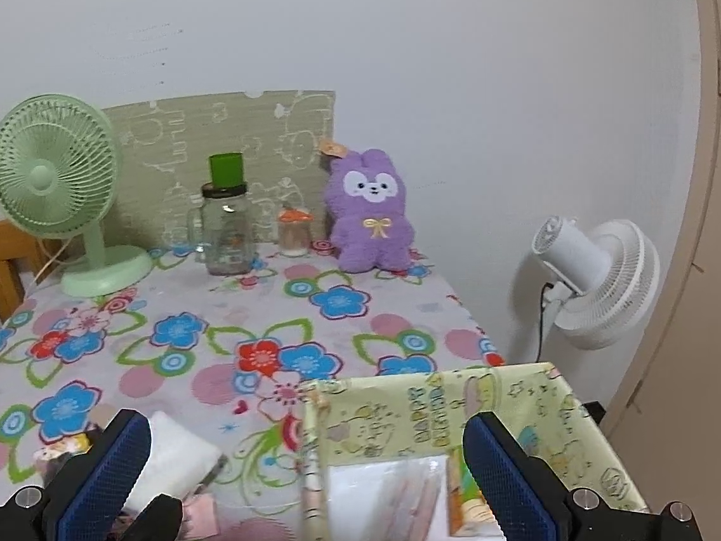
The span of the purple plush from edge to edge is 5 in.
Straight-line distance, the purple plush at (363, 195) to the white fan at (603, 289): 20 in.
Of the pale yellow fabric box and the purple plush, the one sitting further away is the purple plush.
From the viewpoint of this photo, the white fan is 23 in away.
